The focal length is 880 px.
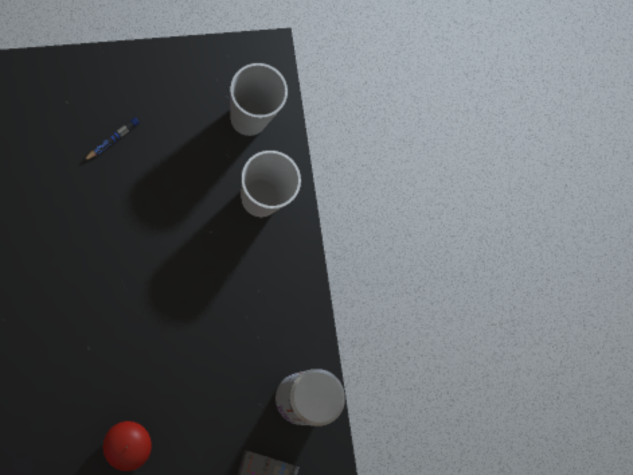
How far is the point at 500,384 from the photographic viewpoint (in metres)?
2.100

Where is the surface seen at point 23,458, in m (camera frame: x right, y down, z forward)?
(-0.368, 0.278, 1.082)

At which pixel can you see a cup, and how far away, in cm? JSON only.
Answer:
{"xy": [269, 182], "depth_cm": 120.7}

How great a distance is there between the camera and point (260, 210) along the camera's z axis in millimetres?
1139

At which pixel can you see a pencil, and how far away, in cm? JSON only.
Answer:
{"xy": [113, 137], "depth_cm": 117.3}

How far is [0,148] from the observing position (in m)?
1.150

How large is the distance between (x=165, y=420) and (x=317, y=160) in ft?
3.600

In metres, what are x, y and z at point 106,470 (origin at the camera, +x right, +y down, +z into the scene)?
(-0.265, 0.295, 1.100)

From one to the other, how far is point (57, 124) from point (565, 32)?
5.111ft

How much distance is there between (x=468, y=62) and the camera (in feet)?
7.376

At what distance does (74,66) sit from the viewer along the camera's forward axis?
1.192 metres

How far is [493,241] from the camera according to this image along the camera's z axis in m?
2.167

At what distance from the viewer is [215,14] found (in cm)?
214.3

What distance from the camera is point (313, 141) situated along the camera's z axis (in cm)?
212.8
